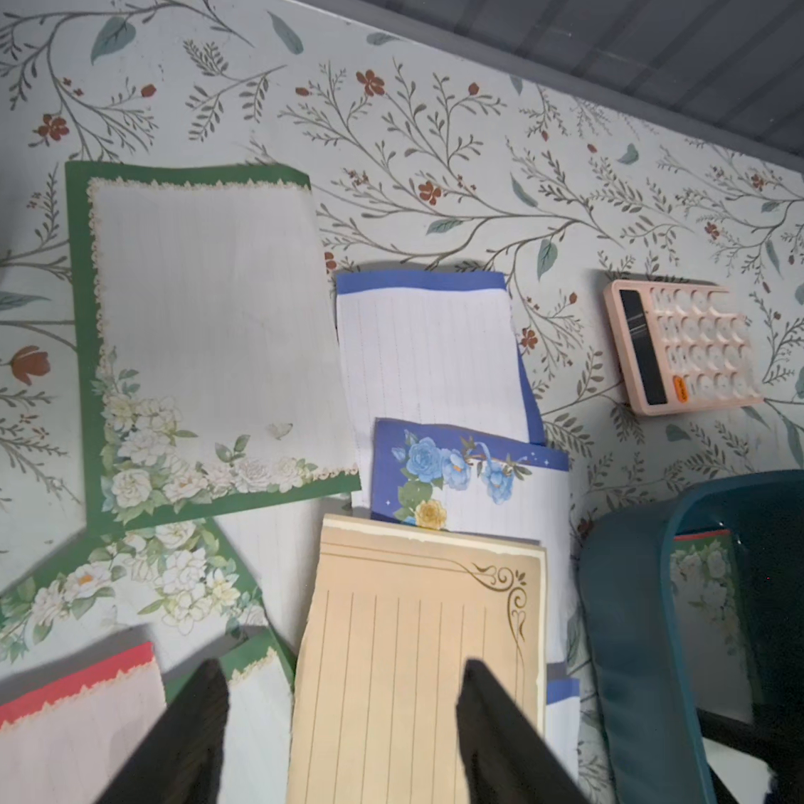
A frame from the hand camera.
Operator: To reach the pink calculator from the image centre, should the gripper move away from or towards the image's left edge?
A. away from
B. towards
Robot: A
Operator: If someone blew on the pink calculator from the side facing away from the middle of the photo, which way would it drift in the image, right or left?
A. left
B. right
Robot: A
